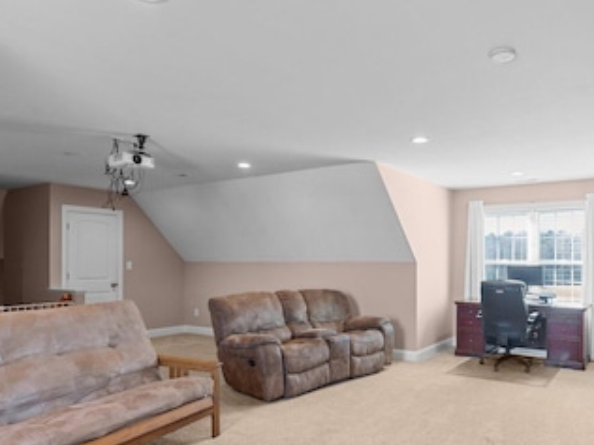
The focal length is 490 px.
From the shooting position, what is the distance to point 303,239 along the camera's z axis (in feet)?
22.2

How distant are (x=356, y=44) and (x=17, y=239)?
6904mm

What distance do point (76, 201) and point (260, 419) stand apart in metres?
5.05

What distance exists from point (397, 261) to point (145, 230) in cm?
442

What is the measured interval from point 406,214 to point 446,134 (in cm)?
175

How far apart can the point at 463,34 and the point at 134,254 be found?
685 cm

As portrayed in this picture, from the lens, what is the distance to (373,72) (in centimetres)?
292

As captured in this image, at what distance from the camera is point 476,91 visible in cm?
312

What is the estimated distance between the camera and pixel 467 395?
13.9 ft

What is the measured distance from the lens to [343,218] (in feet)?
20.0

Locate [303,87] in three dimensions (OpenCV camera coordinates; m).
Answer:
(0.07, -0.86, 3.23)

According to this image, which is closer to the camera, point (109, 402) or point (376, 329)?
point (109, 402)

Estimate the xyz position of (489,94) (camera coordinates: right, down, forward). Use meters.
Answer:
(1.29, -0.84, 3.17)

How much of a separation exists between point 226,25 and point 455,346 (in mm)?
5135

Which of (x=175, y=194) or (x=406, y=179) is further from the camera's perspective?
(x=175, y=194)

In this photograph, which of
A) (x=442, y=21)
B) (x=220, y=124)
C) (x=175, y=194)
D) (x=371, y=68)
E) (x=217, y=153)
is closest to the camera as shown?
(x=442, y=21)

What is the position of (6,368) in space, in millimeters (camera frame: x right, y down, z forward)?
(-1602, 837, 2860)

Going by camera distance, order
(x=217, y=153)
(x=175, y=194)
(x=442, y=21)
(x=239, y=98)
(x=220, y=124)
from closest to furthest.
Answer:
(x=442, y=21) → (x=239, y=98) → (x=220, y=124) → (x=217, y=153) → (x=175, y=194)

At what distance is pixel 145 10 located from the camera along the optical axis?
235 cm

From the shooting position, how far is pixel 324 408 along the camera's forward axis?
4.00 meters

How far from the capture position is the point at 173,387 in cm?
317

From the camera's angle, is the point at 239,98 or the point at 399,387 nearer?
the point at 239,98

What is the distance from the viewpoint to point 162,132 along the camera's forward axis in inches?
177
